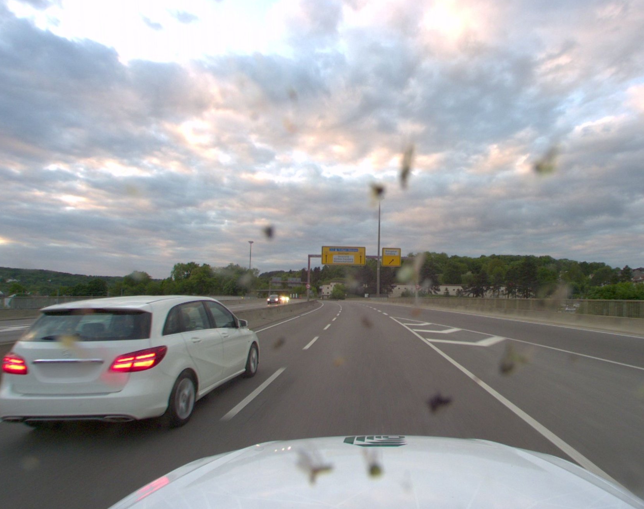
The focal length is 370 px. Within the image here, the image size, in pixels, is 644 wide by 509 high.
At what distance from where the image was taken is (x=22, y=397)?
10.6 feet

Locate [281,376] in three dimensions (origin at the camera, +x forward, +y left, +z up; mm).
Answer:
(7106, 744, -2302)

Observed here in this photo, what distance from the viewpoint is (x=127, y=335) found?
3.73 meters

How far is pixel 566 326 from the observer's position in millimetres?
15158

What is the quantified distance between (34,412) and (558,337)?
532 inches

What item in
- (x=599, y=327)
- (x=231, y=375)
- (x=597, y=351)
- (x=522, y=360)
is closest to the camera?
(x=231, y=375)

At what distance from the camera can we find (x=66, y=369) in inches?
130

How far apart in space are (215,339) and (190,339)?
68 cm

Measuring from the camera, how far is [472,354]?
28.5 feet

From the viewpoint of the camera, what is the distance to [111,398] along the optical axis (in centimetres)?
343

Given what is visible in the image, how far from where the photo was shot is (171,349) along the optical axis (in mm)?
4436

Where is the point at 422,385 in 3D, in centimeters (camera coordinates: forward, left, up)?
(596, -171, -216)

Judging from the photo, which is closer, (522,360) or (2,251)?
(2,251)

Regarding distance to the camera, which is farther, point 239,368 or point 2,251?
point 239,368

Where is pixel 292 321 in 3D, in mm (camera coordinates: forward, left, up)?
(21534, 1554, -3823)

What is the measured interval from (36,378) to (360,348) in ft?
26.7

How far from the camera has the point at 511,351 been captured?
29.5 feet

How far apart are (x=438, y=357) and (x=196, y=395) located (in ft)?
18.7

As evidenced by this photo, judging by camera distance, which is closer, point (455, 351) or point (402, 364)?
point (402, 364)

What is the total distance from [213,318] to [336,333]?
9278 millimetres

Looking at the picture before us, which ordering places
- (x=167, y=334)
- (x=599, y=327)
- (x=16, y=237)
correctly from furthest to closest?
(x=599, y=327), (x=167, y=334), (x=16, y=237)

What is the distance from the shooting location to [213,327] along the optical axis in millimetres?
5796

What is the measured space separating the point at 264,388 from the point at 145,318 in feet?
8.80
